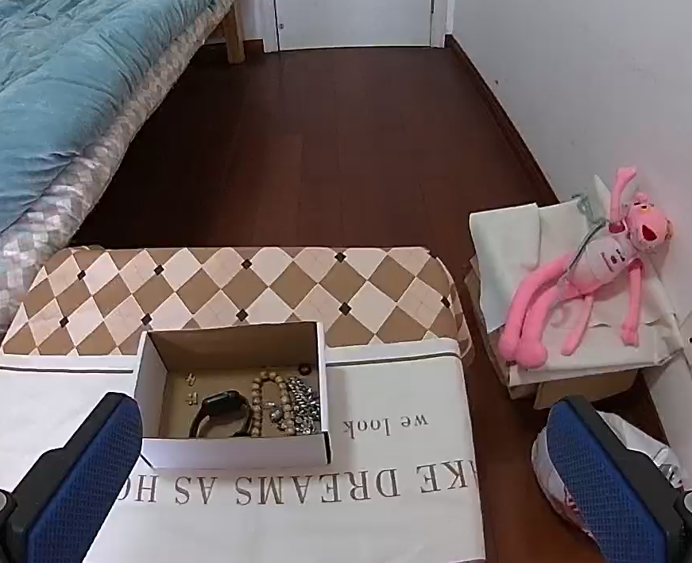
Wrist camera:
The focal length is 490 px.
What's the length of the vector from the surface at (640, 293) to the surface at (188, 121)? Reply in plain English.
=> They're about 68.3 in apart.
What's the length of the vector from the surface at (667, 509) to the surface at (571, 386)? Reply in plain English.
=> They're about 34.4 in apart.
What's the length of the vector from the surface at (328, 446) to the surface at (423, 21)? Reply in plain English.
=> They're about 95.3 in apart.
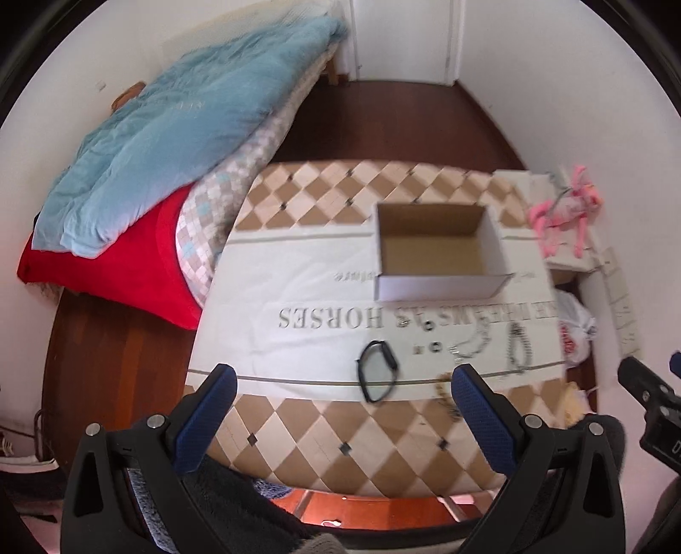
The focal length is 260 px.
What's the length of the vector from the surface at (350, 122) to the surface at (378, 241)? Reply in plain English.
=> They're about 57.8 in apart.
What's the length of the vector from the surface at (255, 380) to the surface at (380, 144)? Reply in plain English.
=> They're about 53.2 in apart.
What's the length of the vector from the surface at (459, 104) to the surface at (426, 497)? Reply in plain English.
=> They're about 89.8 in apart.
